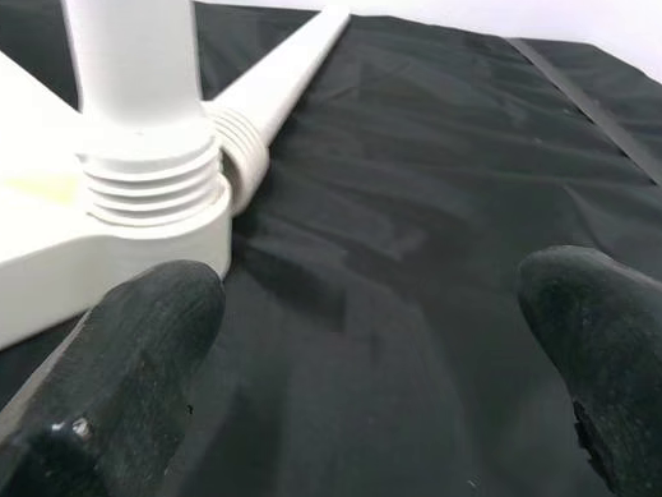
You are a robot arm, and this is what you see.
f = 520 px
**closer one? the spot at pixel 422,69 / the spot at pixel 651,350**
The spot at pixel 651,350 is nearer the lens.

**closer one? the spot at pixel 629,211 / the spot at pixel 347,298**
The spot at pixel 347,298 is nearer the lens.

**closer one? the spot at pixel 617,349 / the spot at pixel 171,138**
The spot at pixel 617,349 is nearer the lens.

